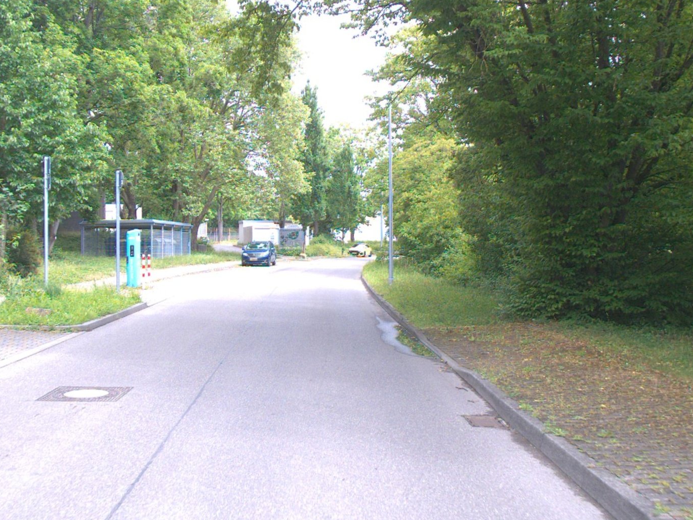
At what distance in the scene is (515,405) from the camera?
7.68 meters

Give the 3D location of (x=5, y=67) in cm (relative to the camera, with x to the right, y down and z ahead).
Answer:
(-894, -482, 2115)

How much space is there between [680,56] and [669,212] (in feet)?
7.03

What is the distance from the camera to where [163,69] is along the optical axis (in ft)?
137

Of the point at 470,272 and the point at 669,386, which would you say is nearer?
the point at 669,386

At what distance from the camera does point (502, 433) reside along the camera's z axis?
6999 millimetres

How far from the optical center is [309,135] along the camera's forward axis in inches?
2721

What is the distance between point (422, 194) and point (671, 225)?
944 inches

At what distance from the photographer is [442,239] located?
102ft

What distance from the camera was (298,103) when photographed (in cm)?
5885

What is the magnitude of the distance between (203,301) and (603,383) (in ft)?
46.3

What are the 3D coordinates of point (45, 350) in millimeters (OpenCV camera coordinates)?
(-4168, 1192, 11249)

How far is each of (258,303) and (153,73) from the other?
22.7m

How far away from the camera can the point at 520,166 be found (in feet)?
44.6

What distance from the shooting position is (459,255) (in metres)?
28.7

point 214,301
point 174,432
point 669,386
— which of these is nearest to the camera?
point 174,432

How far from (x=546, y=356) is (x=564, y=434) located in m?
4.47

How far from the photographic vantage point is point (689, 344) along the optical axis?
11145mm

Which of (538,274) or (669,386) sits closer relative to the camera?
(669,386)

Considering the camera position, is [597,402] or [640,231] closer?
[597,402]

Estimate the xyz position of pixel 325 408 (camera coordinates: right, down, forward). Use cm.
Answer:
(-20, 135, 779)

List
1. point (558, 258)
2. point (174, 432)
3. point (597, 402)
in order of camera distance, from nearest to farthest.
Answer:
point (174, 432) < point (597, 402) < point (558, 258)

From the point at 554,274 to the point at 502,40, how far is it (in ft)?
17.0
